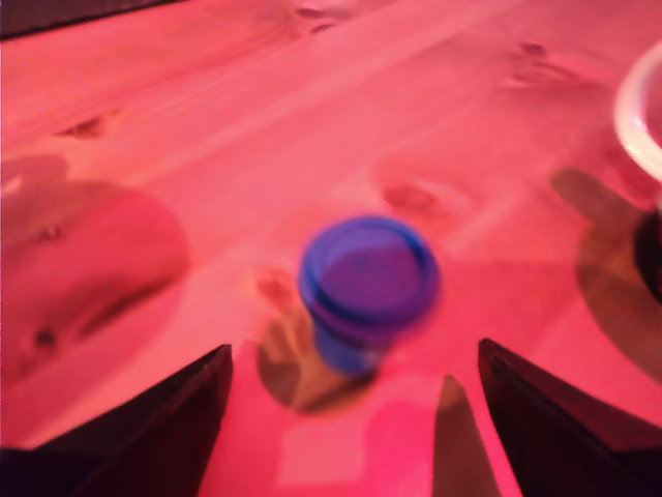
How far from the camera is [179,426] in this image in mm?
97

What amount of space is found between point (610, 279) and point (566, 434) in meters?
0.107

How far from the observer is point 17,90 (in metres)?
0.205

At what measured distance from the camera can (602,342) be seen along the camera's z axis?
154mm

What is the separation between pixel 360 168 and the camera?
0.640 ft

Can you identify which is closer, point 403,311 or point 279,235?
point 403,311

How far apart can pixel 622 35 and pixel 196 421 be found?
1.070ft

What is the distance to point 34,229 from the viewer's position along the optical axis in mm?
161

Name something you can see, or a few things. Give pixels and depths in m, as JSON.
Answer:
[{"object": "dark blue capsule", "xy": [366, 286], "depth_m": 0.109}]

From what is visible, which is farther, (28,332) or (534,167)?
(534,167)

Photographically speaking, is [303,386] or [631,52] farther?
[631,52]

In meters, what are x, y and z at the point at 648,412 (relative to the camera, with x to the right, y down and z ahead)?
(0.095, 0.048, 0.141)

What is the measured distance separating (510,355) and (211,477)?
8.2 centimetres

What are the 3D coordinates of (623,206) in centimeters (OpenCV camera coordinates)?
(12.0, -1.9, 19.4)

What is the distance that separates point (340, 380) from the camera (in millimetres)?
138

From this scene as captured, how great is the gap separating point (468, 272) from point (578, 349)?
0.042m

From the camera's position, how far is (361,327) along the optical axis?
10.6 cm

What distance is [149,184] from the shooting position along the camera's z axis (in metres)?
0.179
